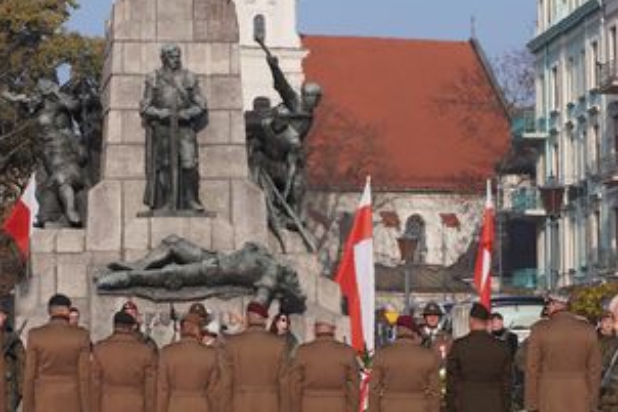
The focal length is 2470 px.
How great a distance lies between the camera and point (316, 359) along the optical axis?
64.3 ft

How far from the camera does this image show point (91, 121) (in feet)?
97.9

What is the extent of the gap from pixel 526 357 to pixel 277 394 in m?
2.05

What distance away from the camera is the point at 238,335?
1999 cm

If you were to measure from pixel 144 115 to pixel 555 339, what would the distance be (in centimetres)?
958

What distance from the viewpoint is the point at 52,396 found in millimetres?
19533

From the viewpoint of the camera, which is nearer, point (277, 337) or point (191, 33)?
point (277, 337)

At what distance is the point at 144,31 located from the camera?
1158 inches

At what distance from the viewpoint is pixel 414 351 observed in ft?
64.8

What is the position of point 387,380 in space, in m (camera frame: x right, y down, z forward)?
(0.62, 1.38, 19.73)

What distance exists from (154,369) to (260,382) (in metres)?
0.87

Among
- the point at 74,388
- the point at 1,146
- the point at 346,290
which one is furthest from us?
the point at 1,146

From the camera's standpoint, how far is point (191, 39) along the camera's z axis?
2948 centimetres

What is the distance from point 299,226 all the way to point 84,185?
2.62 metres

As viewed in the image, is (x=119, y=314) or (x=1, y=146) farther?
(x=1, y=146)

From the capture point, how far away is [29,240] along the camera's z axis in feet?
95.0

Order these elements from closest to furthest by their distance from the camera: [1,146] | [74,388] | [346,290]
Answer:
1. [74,388]
2. [346,290]
3. [1,146]

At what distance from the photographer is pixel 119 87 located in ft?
95.8

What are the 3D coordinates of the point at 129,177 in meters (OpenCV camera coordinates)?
(-2.10, -0.33, 28.94)

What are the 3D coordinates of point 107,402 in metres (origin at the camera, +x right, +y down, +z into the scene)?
(-1.59, 1.55, 19.53)

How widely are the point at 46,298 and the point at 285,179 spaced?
3.49 m

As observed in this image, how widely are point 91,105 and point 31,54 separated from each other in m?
30.6

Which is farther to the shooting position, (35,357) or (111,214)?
(111,214)
